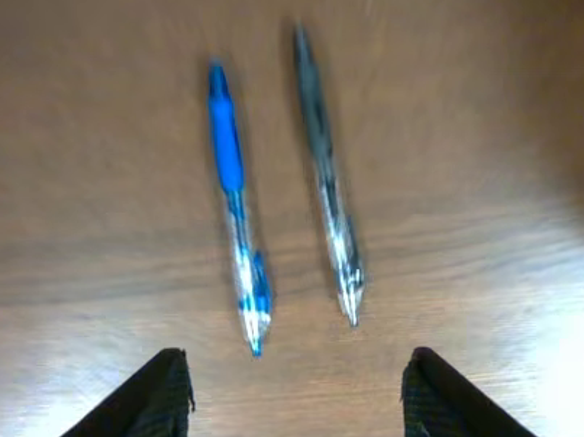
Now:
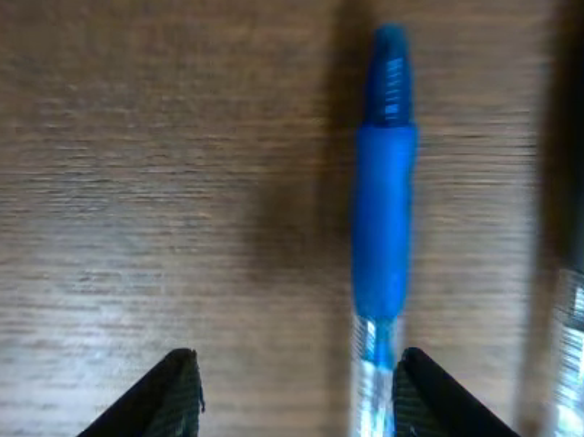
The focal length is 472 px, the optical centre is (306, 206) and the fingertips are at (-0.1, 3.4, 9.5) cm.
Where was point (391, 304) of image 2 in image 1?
[237, 182]
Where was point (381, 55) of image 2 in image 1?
[213, 72]
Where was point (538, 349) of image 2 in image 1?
[315, 211]
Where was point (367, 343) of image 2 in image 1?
[230, 204]
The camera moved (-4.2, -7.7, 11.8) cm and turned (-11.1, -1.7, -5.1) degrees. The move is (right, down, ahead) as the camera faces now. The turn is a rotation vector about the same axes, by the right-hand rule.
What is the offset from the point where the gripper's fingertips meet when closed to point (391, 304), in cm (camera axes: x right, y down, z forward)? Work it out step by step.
Match in image 1: (237, 182)
Lens distortion: small
With the camera's turn undone = (237, 182) rotated by (11.1, 1.7, 5.1) degrees = (256, 83)
Shift in y = 83 - 304 = -221 px
Pixels from centre = 83 - 206 = -123 px
Depth = (focal length · move down - pixels from centre · move ahead) / shift = (472 · (-7.7) - (-123) · 11.8) / (-221) = (-3634.4 - (-1451.4)) / (-221) = -2183 / (-221) = 9.9 cm
Right of the camera = (x - centre x) · depth / focal length = (391 - 306) · 9.9 / 472 = 1.8 cm
Down from the camera = (y - centre y) · depth / focal length = (304 - 206) · 9.9 / 472 = 2.1 cm
From the fingertips = (right, down, depth) - fingertips = (1.8, 2.1, 9.9) - (-0.1, 3.4, 9.5) = (1.9, -1.3, 0.4) cm
Is that point where the fingertips would close? maybe
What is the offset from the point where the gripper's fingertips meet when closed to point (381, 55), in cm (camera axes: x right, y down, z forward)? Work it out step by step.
Match in image 1: (213, 72)
Lens distortion: small
With the camera's turn undone = (213, 72) rotated by (11.1, 1.7, 5.1) degrees = (238, -41)
Shift in x = 238 - 381 = -143 px
Pixels from centre = 238 - 306 = -68 px
Depth = (focal length · move right - pixels from centre · move ahead) / shift = (472 · (-4.2) - (-68) · 11.8) / (-143) = (-1982.4 - (-802.4)) / (-143) = -1180 / (-143) = 8.3 cm
Right of the camera = (x - centre x) · depth / focal length = (381 - 306) · 8.3 / 472 = 1.3 cm
Down from the camera = (y - centre y) · depth / focal length = (55 - 206) · 8.3 / 472 = -2.7 cm
From the fingertips = (right, down, depth) - fingertips = (1.3, -2.7, 8.3) - (-0.1, 3.4, 9.5) = (1.4, -6.1, -1.2) cm
Is that point where the fingertips would close? no
